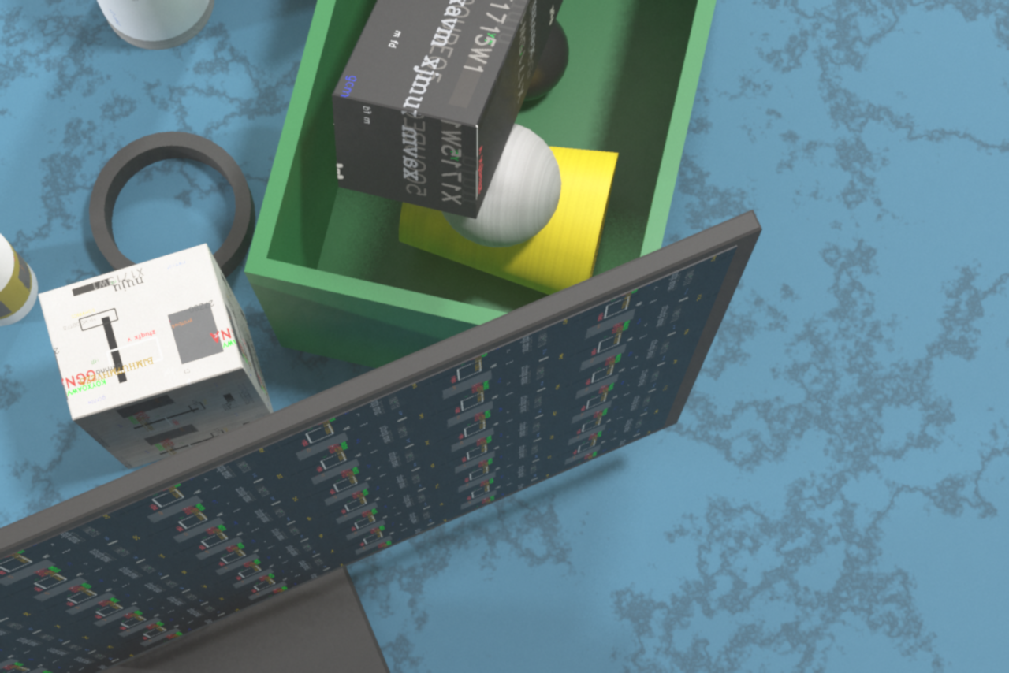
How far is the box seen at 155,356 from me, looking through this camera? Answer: 102 cm
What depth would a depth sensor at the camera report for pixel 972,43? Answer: 122 cm
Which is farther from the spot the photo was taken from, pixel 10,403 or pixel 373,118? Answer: Pixel 10,403
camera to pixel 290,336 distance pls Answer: 114 cm
